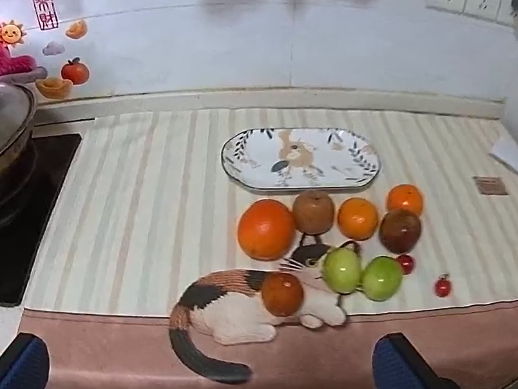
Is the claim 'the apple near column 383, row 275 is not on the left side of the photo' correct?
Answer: yes
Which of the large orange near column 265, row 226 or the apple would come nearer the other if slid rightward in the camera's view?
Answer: the large orange
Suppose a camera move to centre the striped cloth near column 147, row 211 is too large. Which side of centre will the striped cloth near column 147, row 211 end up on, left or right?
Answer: right
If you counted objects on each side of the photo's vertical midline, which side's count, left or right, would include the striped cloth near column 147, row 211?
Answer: left
